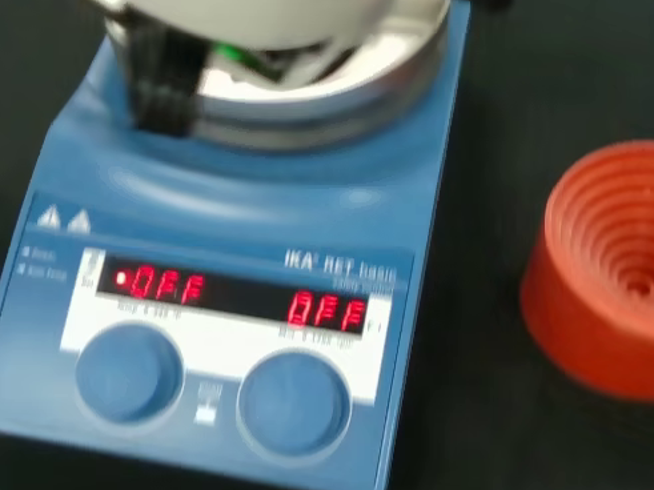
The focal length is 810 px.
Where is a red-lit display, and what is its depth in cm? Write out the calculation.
Position in the image: (296, 306)
Endpoints: (103, 274), (363, 317)
Size in pixels = √((363 - 103)² + (317 - 274)²) = 264 px
Actual size ≈ 9.9 cm
Depth = focal length × actual size / size in pixels = 810 × 9.9 / 264 = 30.4 cm
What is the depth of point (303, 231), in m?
0.306
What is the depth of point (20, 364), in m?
0.300
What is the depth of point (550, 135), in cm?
40.5
